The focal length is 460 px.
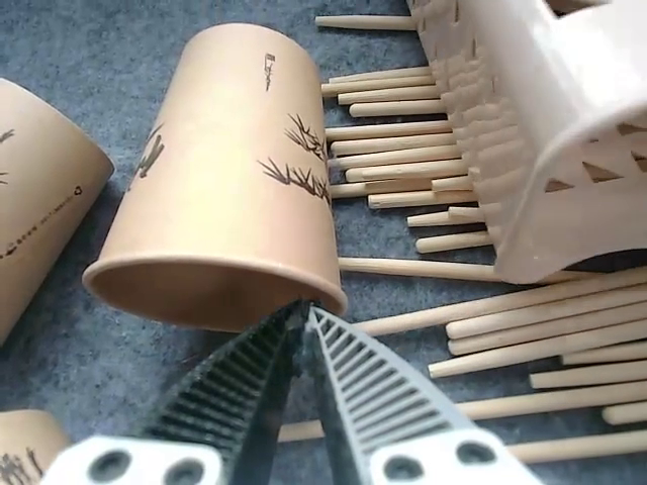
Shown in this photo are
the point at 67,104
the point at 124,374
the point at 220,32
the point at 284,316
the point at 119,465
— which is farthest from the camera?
the point at 67,104

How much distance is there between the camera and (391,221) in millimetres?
175

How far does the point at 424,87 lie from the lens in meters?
0.187

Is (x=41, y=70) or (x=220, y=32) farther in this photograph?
(x=41, y=70)

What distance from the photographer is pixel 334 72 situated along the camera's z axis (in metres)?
0.201

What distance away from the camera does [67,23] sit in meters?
0.233

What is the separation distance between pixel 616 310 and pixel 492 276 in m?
0.039

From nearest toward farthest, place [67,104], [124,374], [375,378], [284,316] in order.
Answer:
1. [375,378]
2. [284,316]
3. [124,374]
4. [67,104]

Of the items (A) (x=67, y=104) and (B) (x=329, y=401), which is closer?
(B) (x=329, y=401)

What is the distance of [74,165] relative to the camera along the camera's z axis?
6.39 inches

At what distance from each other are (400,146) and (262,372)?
4.37 inches

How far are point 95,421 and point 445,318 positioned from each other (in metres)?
0.130

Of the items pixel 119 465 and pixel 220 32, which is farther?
pixel 220 32

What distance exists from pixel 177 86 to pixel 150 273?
0.061 m

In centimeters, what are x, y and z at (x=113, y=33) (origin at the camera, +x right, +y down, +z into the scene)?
(-10.4, -10.3, 22.6)

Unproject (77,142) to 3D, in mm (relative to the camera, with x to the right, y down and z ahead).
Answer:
(-87, -35, 162)

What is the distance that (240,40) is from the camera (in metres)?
0.144

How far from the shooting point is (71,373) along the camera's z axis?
173 millimetres

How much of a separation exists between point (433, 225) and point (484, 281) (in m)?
0.028

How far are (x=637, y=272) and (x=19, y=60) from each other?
0.288m

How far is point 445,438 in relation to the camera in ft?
0.255

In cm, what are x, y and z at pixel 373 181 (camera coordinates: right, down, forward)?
(2.0, -2.4, 17.8)

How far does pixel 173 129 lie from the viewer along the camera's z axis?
13.0 centimetres
